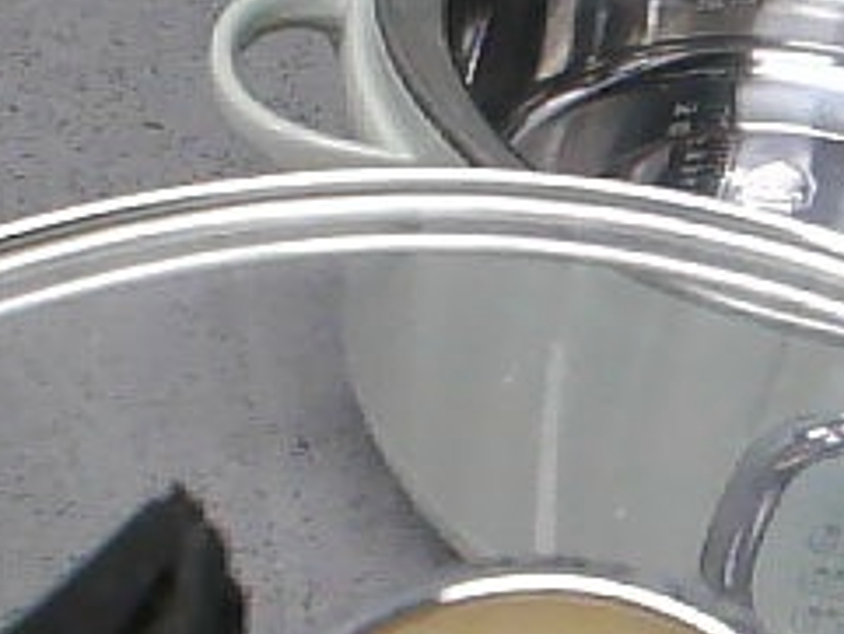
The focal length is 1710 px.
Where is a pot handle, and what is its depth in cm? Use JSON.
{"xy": [330, 1], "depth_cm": 40.1}
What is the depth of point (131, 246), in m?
0.206
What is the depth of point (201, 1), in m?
0.599
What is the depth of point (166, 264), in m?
0.209
